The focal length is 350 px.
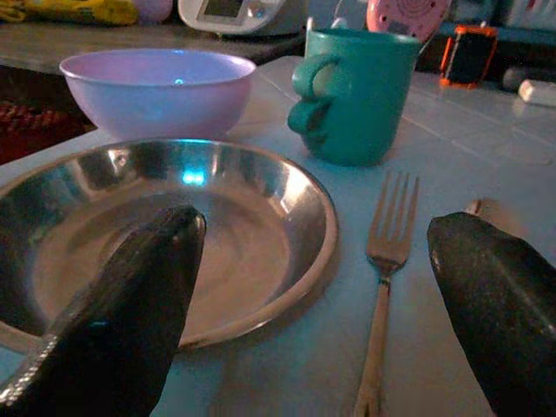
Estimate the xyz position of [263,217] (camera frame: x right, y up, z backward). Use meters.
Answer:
(-0.008, -0.007, -0.191)

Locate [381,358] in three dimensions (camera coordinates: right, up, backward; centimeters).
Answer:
(3.7, -5.5, -12.6)

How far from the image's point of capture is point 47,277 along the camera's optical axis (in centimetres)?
15.2

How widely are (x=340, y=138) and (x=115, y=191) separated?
0.491 ft

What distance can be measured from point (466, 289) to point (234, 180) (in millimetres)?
149

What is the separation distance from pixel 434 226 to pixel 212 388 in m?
0.086

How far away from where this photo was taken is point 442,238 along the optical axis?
0.297 feet

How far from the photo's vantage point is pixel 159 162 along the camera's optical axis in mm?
208

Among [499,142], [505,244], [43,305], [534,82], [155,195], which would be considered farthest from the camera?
[534,82]

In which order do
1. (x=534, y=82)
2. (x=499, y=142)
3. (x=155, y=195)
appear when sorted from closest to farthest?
(x=155, y=195)
(x=499, y=142)
(x=534, y=82)

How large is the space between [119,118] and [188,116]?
4.2cm

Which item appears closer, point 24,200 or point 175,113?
point 24,200

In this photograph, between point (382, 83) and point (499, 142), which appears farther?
point (499, 142)

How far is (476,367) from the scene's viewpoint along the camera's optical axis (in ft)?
0.256

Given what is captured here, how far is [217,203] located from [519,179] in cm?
22.7

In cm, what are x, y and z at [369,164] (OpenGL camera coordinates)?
(6.8, 3.0, -26.5)

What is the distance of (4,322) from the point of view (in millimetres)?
116

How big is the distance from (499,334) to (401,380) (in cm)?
6.1

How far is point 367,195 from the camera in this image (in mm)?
225

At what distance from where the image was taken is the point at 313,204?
0.572ft

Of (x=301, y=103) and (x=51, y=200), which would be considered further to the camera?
(x=301, y=103)

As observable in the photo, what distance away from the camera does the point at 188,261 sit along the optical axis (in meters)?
0.087

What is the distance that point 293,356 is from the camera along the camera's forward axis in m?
0.126
